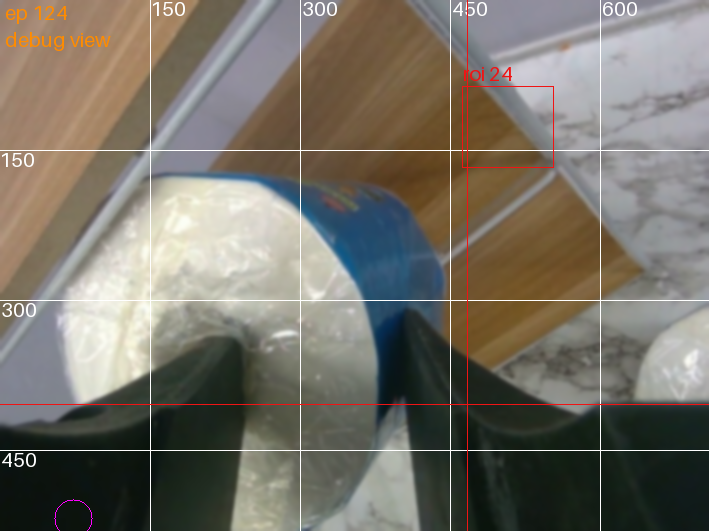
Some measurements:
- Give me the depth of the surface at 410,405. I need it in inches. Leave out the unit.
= 4.7
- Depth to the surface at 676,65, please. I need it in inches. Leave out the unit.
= 16.3
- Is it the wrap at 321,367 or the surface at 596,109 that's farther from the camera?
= surface at 596,109
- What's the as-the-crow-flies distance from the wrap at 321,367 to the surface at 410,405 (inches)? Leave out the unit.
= 0.9
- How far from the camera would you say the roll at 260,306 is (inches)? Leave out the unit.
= 4.9
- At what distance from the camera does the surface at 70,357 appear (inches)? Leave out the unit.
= 5.9
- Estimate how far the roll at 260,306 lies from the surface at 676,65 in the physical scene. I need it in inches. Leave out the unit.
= 18.1
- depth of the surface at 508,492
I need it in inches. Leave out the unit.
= 2.1
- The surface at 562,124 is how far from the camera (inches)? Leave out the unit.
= 18.4
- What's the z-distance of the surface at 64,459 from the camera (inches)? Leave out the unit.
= 1.9
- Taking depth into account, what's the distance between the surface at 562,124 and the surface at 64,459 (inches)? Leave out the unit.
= 19.9
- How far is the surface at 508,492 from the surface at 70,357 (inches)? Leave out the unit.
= 5.6
